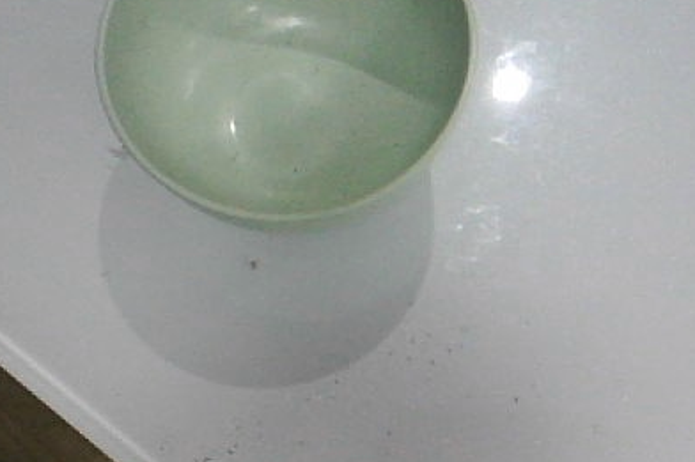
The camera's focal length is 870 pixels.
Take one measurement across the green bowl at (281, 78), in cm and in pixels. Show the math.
Actual size ≈ 12.8 cm
Opposite edges: (100, 83), (463, 83)
Apparent size = 463 - 100 = 363 px
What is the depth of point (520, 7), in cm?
38.9
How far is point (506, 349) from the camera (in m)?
0.35
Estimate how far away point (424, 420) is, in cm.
34.0
